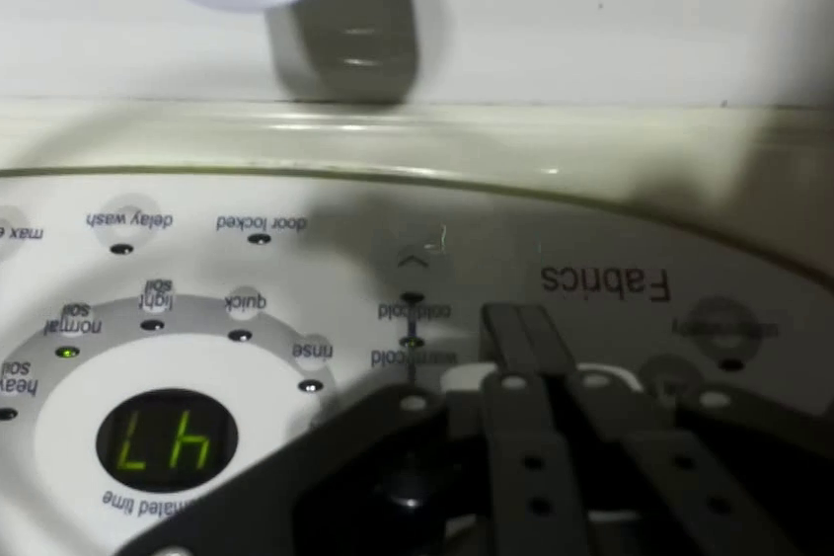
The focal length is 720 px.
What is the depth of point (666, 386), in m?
0.178
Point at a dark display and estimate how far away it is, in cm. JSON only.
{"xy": [170, 432], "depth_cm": 17.6}
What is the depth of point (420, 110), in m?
0.221
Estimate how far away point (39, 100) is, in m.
0.225
